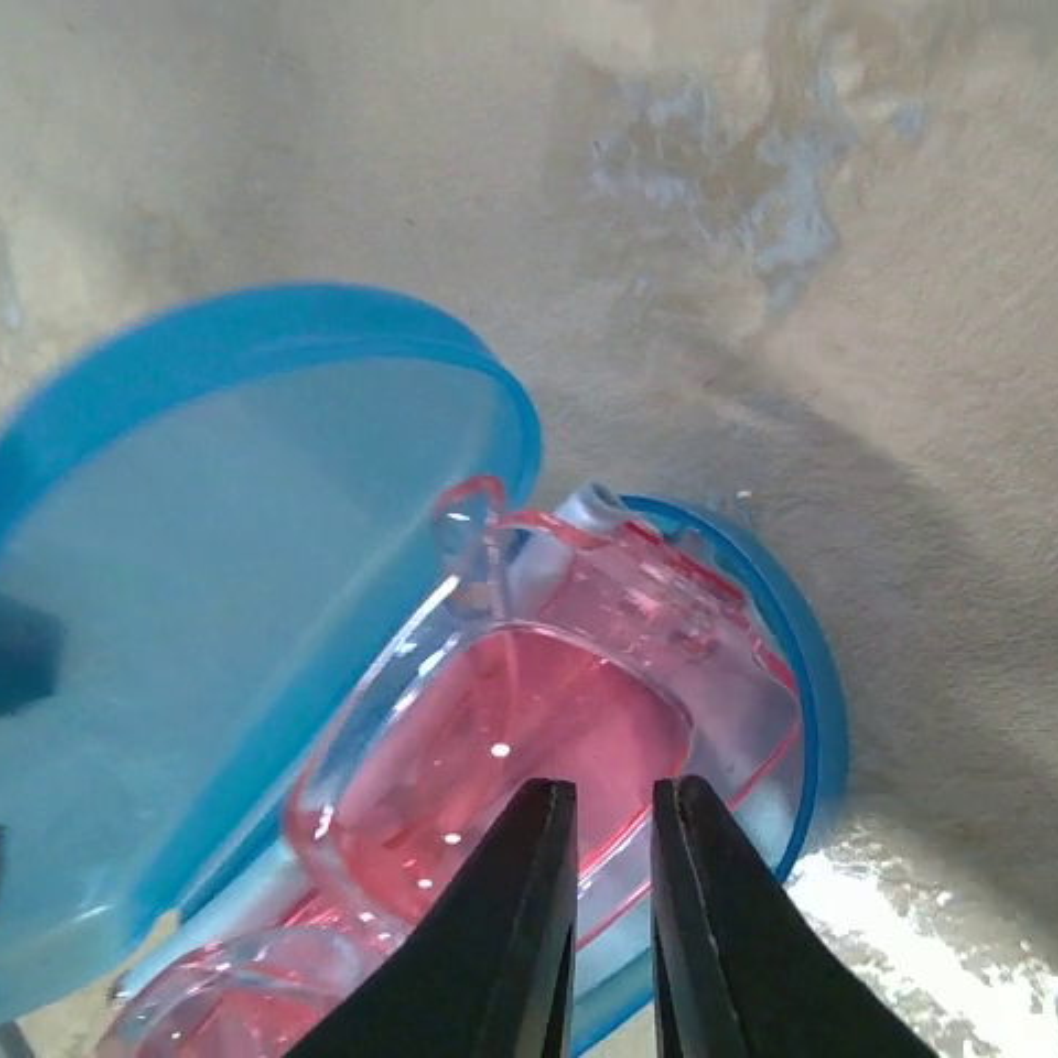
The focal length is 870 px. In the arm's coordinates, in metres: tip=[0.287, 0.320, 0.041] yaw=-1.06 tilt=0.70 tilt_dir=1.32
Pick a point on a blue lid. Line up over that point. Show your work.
Blue lid: pixel (181, 552)
Spot straight below the gripper: (712, 772)
Gap right in the picture ~ -0.041 m
Gap up in the picture ~ 0.030 m
Picture right, in the arm's axes = (cos(yaw), sin(yaw)) = (cos(-1.06), sin(-1.06)) = (0.489, -0.872)
Picture up, in the arm's axes = (-sin(yaw), cos(yaw)) = (0.872, 0.489)
Move = gap right * picture right + gap up * picture up = -0.041 * (0.489, -0.872) + 0.030 * (0.872, 0.489) = (0.006, 0.050) m
Target = tip + move = (0.287, 0.320) + (0.006, 0.050) = (0.293, 0.370) m
Length of the move = sqrt(0.006**2 + 0.050**2) = 0.050 m
Lined up already (within 0.02 m)? 0.050 >= 0.02, so no
